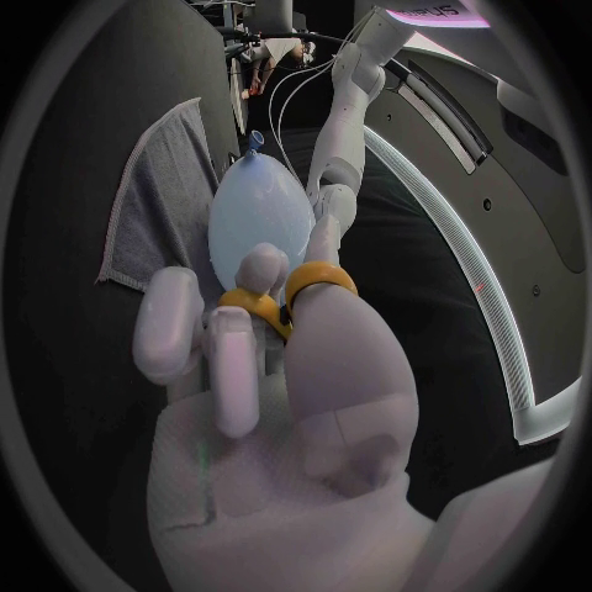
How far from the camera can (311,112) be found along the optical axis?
6.175 feet

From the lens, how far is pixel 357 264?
3.190 ft

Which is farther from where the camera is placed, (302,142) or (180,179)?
(302,142)

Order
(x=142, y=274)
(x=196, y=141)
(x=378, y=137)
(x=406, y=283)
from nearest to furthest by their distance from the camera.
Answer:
(x=142, y=274), (x=196, y=141), (x=406, y=283), (x=378, y=137)

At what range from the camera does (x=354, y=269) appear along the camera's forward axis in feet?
3.143

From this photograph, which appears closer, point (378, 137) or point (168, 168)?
point (168, 168)

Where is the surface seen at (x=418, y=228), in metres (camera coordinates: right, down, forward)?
(1.048, -0.441, 1.093)

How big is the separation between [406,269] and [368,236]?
322mm

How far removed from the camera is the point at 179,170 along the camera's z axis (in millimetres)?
162

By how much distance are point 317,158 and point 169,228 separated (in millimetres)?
286

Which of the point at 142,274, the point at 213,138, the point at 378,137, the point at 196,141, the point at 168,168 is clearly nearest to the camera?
the point at 142,274

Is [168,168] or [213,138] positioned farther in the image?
[213,138]

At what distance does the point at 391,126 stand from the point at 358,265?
5.126 ft

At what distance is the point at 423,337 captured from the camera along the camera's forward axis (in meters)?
0.773

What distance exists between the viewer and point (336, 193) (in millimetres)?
256

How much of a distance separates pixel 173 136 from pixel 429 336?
120.8 cm

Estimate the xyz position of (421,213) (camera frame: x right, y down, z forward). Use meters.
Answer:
(1.172, -0.591, 1.164)

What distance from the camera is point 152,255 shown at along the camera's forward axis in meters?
0.117

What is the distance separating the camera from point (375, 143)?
1555 mm

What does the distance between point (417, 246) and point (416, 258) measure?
0.115 metres

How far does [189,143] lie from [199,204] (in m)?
0.080

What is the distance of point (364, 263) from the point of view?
0.975 meters

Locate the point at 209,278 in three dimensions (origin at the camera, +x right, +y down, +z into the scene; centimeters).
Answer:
(-12.2, -2.0, 22.8)
